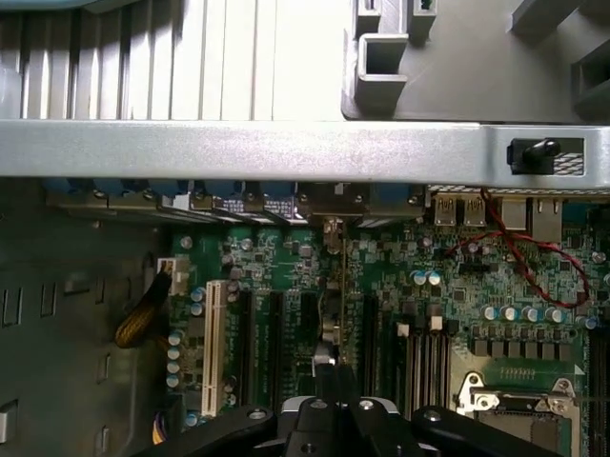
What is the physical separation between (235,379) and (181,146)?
191 millimetres

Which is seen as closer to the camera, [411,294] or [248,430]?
[248,430]

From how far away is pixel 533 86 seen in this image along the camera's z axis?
0.261 metres

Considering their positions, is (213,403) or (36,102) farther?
(36,102)

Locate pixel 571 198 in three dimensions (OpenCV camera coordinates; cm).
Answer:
(15.5, -2.0, 21.5)

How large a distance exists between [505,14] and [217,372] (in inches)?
12.53

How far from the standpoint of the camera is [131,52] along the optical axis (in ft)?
0.940

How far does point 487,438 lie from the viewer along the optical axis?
0.290 ft

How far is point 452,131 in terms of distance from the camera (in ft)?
0.326

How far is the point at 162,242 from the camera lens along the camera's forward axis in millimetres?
257

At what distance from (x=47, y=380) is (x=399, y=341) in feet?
0.604

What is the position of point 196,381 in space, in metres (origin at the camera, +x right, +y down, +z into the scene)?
(-0.073, 0.101, 0.253)

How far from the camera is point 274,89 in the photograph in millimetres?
276

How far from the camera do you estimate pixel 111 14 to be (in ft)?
0.951

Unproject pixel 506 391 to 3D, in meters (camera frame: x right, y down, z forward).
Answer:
(0.129, 0.101, 0.236)

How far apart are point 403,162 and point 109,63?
282mm

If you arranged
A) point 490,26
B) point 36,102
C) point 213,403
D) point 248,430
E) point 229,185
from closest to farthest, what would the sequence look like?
point 248,430
point 229,185
point 213,403
point 490,26
point 36,102

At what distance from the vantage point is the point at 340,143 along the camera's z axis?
101 millimetres

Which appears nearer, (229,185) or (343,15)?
(229,185)

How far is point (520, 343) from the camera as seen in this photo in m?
0.237

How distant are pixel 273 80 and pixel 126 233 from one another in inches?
5.96

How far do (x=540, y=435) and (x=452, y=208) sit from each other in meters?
0.156

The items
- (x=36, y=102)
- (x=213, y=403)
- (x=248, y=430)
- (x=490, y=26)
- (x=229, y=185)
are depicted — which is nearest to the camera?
(x=248, y=430)
